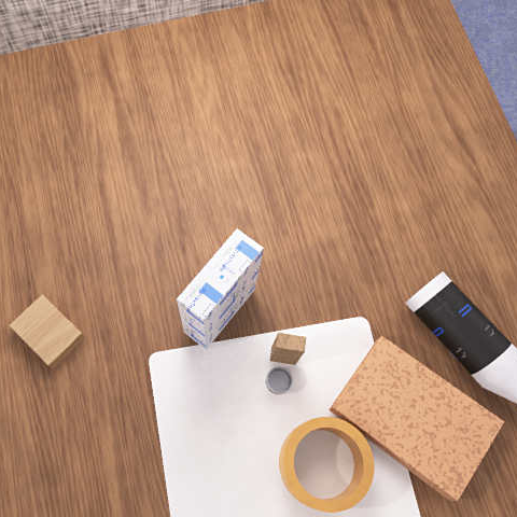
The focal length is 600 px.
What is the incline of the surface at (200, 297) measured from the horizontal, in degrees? 0
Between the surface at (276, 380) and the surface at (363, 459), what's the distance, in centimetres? 13
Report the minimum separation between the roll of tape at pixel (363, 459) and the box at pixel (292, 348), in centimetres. 7
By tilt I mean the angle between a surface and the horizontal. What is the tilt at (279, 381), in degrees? 0
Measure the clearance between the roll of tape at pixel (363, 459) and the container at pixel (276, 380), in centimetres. 4
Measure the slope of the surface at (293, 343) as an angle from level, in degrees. 0
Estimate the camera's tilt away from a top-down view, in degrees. 20
